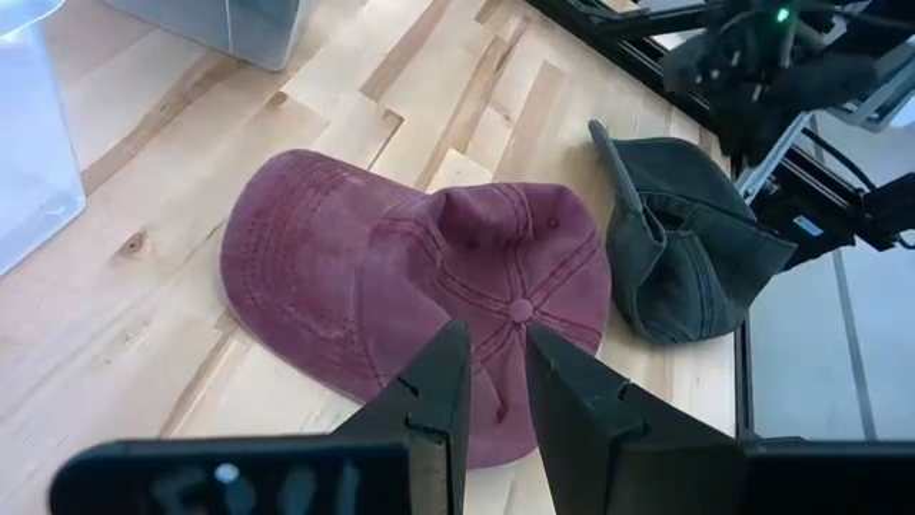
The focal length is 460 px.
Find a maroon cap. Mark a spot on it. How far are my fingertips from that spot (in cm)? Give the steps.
Where the fingertips would meet: pixel (504, 346), depth: about 11.0 cm
Maroon cap: pixel (416, 288), depth: about 27.7 cm
Forward = object depth - fingertip depth = 27.7 - 11.0 = 16.7 cm
Right of the fingertips: about -3.7 cm
Down from the fingertips: about -0.5 cm
Straight-line distance = sqrt(forward^2 + right^2 + down^2) = sqrt(16.7^2 + (-3.7)^2 + (-0.5)^2) = 17.1 cm
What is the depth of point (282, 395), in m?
0.264
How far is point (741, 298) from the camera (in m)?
0.446
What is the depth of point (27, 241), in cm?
23.7
